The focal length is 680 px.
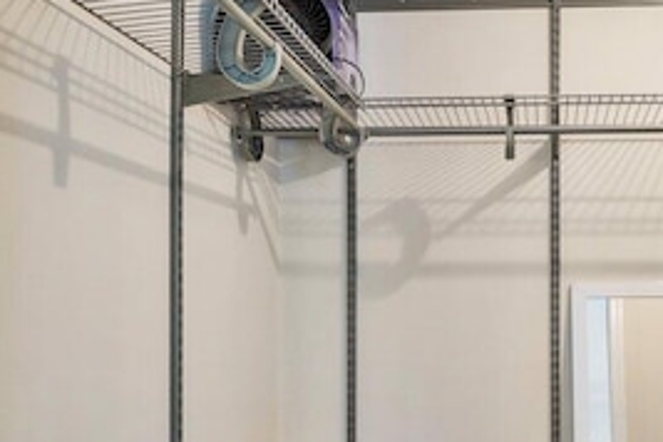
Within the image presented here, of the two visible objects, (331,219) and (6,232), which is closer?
(6,232)

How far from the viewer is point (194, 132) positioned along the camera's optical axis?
5.96 ft

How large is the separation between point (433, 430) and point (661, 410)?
0.71m

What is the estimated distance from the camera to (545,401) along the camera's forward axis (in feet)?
6.49

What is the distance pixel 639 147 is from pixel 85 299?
61.4 inches

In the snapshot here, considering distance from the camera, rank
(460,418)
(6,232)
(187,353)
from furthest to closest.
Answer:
(460,418)
(187,353)
(6,232)

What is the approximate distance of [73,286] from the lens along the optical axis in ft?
4.36

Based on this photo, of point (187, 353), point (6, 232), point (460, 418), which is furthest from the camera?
point (460, 418)

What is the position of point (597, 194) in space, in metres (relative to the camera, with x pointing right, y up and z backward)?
(0.82, 0.09, -2.02)

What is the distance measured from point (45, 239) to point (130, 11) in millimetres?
507

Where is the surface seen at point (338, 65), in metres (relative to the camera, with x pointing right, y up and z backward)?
(0.04, 0.41, -2.00)

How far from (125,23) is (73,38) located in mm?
177

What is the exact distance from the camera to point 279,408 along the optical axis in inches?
86.3

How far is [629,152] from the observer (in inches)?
79.3

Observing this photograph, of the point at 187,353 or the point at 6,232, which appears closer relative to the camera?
the point at 6,232

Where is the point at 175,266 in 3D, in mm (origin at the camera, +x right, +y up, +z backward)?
(-322, -113, -1634)

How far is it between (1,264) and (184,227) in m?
0.57

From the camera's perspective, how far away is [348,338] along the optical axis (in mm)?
2161

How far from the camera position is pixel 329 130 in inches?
76.7

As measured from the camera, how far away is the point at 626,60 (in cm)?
206

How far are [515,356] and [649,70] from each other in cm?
99

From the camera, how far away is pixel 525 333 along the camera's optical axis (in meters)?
2.03

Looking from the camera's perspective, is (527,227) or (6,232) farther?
(527,227)
